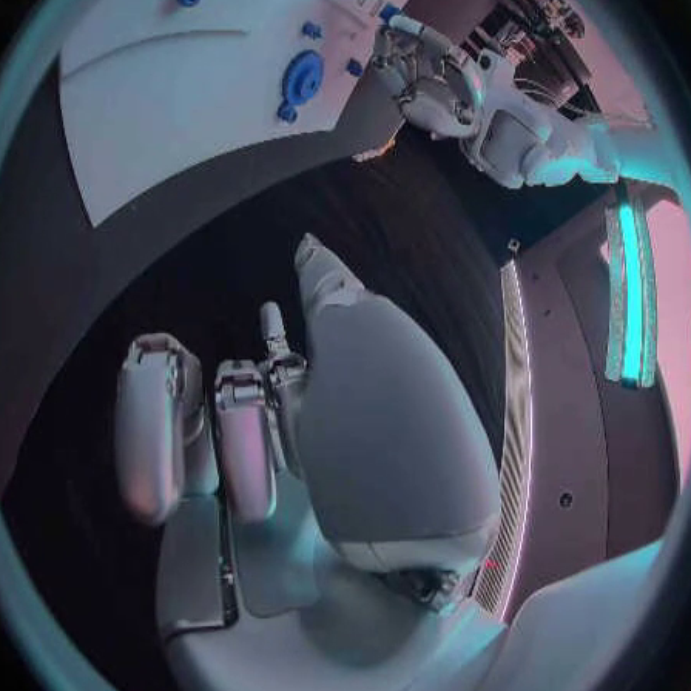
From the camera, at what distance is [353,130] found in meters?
0.385

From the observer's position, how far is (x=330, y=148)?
14.96 inches

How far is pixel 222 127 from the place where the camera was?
0.144 m

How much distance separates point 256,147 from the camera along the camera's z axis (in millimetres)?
212

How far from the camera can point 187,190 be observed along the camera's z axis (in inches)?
6.57

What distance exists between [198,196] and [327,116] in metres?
0.241

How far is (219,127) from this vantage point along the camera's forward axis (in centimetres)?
14.1

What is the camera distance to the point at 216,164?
6.99 inches

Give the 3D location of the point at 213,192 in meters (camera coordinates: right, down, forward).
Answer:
(-0.170, -0.161, 0.207)

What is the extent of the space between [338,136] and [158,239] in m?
0.383

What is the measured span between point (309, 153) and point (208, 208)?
21.8cm

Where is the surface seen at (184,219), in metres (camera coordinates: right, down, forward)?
(-0.202, -0.128, 0.194)

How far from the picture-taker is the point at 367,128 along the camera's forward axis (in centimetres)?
42.9

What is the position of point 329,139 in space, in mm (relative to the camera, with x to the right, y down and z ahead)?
(-28, -336, 342)

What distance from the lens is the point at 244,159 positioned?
21.1 centimetres
